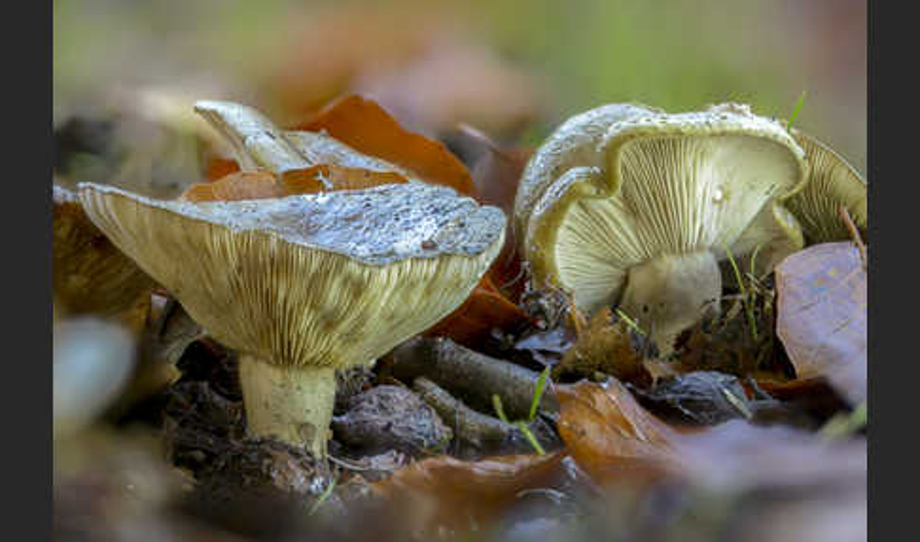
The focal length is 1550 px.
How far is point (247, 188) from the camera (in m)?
0.318
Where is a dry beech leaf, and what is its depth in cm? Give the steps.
Pixel: (466, 487)
Endpoints: (377, 493), (559, 470)
Size in the image = √((559 − 377)² + (493 − 470)²) = 183 px
Real size ≈ 3.1 cm
Distance = focal length × real size / size in the image = 1550 × 3.1 / 183 = 26.3 cm
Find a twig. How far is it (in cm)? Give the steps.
Pixel: (470, 376)
Endpoints: (394, 351), (557, 404)
Size in the image = √((557 − 394)² + (404 − 351)²) = 171 px
Real size ≈ 3.6 cm
Distance = focal length × real size / size in the image = 1550 × 3.6 / 171 = 32.6 cm
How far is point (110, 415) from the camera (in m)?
0.269
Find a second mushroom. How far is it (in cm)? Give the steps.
Pixel: (655, 207)
Endpoints: (523, 241), (803, 169)
Size in the image = √((803 − 523)² + (241 − 169)²) = 289 px
Real size ≈ 6.7 cm
Distance = focal length × real size / size in the image = 1550 × 6.7 / 289 = 35.9 cm
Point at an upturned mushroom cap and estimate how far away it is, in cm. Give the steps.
Pixel: (307, 264)
Endpoints: (91, 218), (481, 271)
Size in the image = √((481 − 91)² + (271 − 218)²) = 394 px
Real size ≈ 7.0 cm
Distance = focal length × real size / size in the image = 1550 × 7.0 / 394 = 27.5 cm
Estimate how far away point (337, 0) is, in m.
0.346
